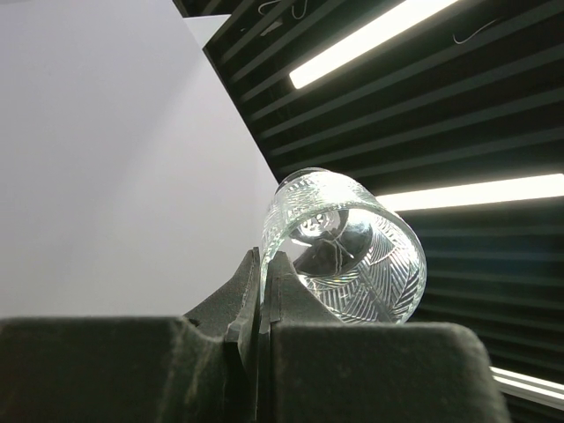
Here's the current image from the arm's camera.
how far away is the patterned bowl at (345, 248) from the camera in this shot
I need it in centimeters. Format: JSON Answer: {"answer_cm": 18.3}
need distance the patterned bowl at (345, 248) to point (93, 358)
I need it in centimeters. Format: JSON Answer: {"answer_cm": 16.0}
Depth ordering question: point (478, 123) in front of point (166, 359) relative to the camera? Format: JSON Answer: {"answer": false}
